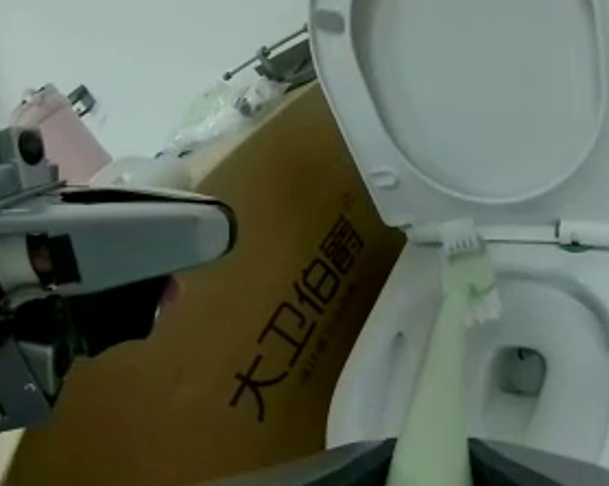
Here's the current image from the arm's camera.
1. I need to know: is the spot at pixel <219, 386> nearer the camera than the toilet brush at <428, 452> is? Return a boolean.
False
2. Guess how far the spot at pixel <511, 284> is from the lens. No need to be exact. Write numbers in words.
Four hundred five millimetres
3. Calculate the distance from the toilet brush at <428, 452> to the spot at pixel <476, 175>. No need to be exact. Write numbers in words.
Three hundred fifty-three millimetres
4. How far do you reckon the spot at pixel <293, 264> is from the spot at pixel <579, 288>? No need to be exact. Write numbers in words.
Three hundred ninety-nine millimetres
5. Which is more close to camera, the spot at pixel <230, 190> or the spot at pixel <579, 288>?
The spot at pixel <579, 288>
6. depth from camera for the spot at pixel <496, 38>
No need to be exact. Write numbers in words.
Two hundred forty-nine millimetres
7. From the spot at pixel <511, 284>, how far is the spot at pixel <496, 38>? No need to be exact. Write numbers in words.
Three hundred twenty-seven millimetres
